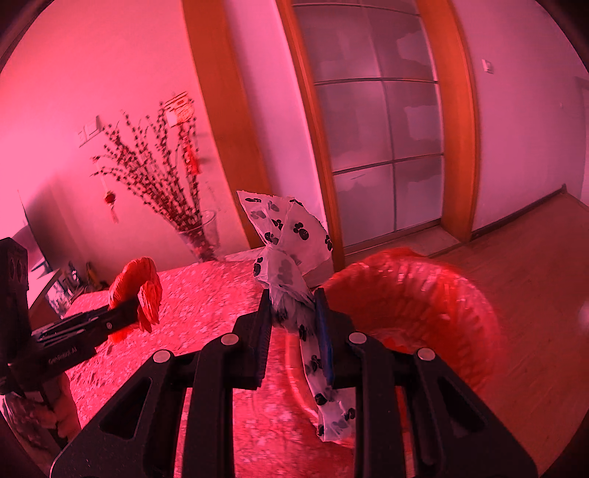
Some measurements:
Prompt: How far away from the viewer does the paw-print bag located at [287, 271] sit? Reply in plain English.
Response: 11.4 cm or so.

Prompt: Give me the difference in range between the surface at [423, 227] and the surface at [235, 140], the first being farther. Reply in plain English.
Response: Looks like 71.9 cm.

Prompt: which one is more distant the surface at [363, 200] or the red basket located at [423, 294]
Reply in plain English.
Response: Farther: the surface at [363, 200]

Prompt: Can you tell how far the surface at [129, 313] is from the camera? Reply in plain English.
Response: It's about 14.3 cm away.

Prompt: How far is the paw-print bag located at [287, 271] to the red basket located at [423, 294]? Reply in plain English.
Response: They're about 31.1 cm apart.

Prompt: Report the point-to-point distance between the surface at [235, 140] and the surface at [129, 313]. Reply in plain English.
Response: It comes to 77.2 cm.

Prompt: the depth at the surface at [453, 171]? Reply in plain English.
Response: That's 118.5 cm.

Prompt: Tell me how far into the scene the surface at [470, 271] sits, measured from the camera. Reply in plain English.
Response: About 106.3 cm.

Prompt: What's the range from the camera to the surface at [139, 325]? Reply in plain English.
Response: The depth is 14.7 cm.

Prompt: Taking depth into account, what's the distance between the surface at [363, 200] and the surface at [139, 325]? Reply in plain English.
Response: Estimated: 135.4 cm.

